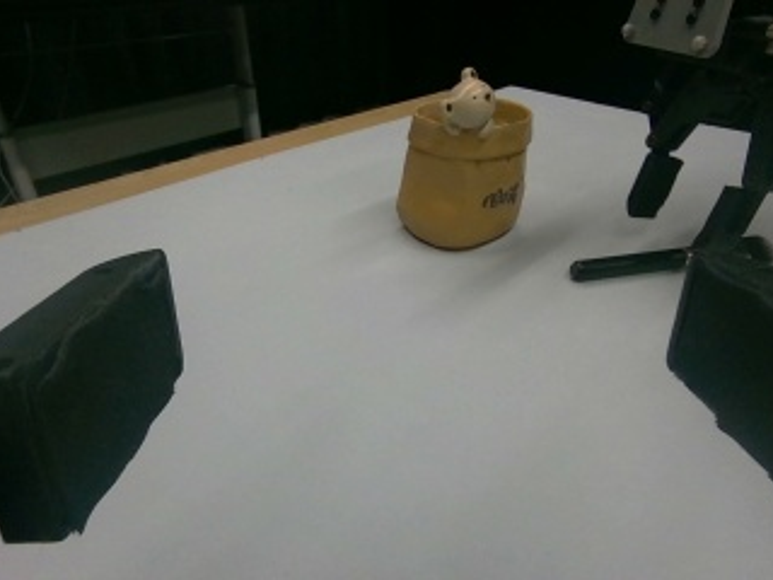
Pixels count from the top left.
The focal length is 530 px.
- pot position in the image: (465,182)
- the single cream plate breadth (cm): Not found
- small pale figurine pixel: (467,100)
